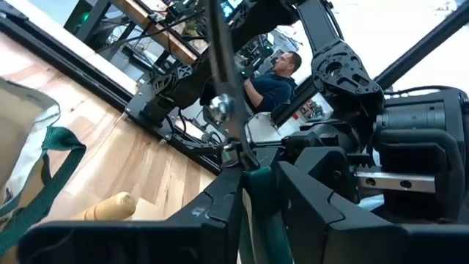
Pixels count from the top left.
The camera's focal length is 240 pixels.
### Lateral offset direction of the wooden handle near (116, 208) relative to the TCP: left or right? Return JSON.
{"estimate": "left"}

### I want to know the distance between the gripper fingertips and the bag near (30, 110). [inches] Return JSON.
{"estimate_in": 9.6}

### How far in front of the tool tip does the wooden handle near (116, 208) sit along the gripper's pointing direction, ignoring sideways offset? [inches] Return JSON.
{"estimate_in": 1.2}

